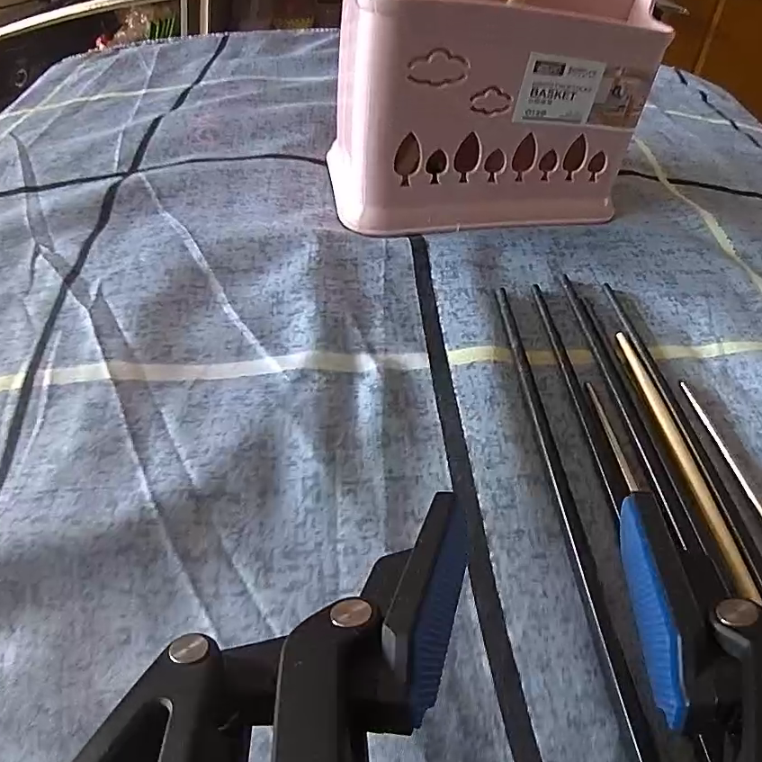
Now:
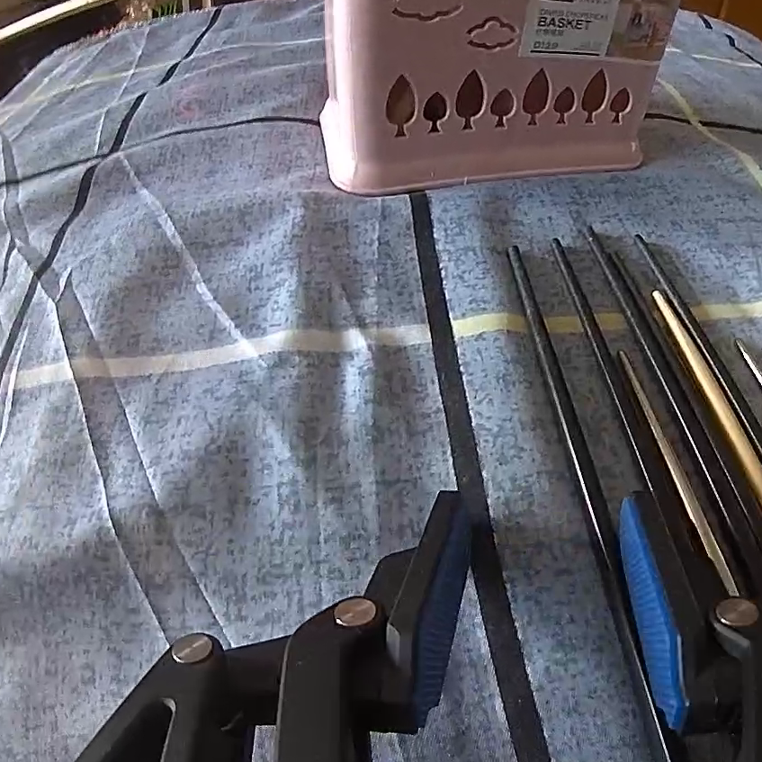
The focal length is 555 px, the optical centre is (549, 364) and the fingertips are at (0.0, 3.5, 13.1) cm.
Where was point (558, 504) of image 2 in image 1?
[535, 501]
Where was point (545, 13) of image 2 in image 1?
[537, 84]
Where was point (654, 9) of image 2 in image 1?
[632, 82]
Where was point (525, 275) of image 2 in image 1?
[510, 314]
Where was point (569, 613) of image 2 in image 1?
[543, 588]
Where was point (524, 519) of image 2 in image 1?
[508, 511]
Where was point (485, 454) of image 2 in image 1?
[475, 460]
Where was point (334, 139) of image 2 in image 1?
[342, 182]
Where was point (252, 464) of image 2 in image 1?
[280, 461]
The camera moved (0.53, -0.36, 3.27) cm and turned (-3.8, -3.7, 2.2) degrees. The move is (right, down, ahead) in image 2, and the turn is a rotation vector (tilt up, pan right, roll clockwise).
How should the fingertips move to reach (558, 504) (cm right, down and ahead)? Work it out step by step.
Same point in image 1: (535, 501)
Lens distortion: small
Corrected for the turn = (535, 501) rotated by (3.8, 3.7, -2.2) degrees = (575, 462)
Shift in y = 462 − 504 = -42 px
Pixels from centre = 462 − 364 = 98 px
Depth = (focal length × move down − pixels from centre × move ahead) / shift = (555 × (-0.36) − 98 × 3.27) / (-42) = (-199.8 − 320.46) / (-42) = -520.26 / (-42) = 12.4 cm
Right of the camera = (x − centre x) × depth / focal length = (558 − 549) × 12.4 / 555 = 0.2 cm
Down from the camera = (y − centre y) × depth / focal length = (504 − 364) × 12.4 / 555 = 3.1 cm
From the fingertips = (right, down, depth) − fingertips = (0.2, 3.1, 12.4) − (0.0, 3.5, 13.1) = (0.2, -0.4, -0.7) cm
If I closed now, would that point be between the fingertips? yes
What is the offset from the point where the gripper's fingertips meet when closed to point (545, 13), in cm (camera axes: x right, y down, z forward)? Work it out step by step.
Same point in image 1: (537, 84)
Lens distortion: too large to triangulate
Depth by eye ≈ 17.8 cm
Right of the camera ≈ -0.1 cm
Down from the camera ≈ -13.2 cm
From the fingertips = (right, down, depth) − fingertips = (-0.1, -13.2, 17.8) − (0.0, 3.5, 13.1) = (-0.1, -16.7, 4.7) cm
If I closed now, would that point be between the fingertips? no
